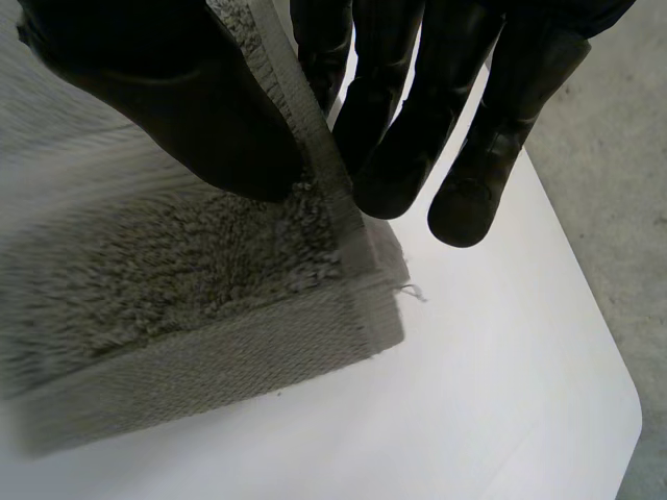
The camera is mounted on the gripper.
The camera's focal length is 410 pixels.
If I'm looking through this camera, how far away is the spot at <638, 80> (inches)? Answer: It's 19.1 in away.
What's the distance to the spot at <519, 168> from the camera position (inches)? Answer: I'd estimate 21.9 in.
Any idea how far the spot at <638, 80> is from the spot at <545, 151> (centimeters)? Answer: Around 12.7 cm, point to point.
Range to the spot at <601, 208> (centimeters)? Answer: Approximately 54.0 cm.
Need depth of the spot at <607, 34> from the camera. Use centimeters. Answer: Depth: 49.6 cm.
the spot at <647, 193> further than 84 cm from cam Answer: no
